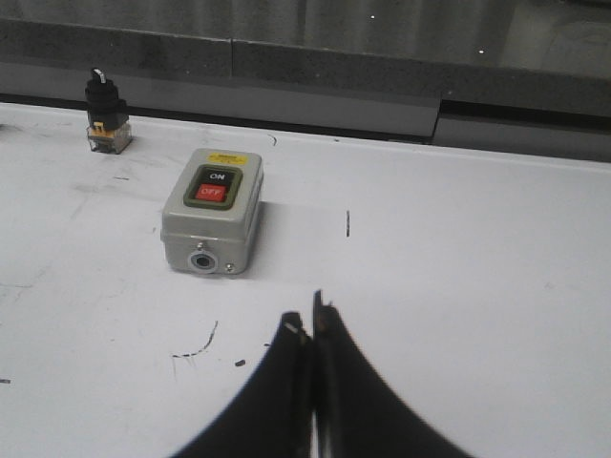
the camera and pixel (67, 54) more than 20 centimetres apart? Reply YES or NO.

YES.

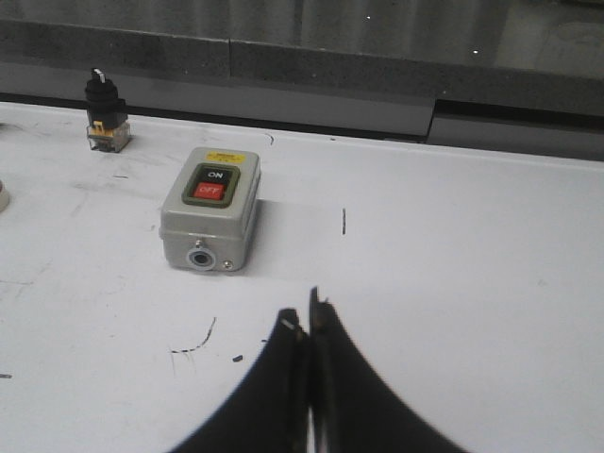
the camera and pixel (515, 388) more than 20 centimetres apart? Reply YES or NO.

YES.

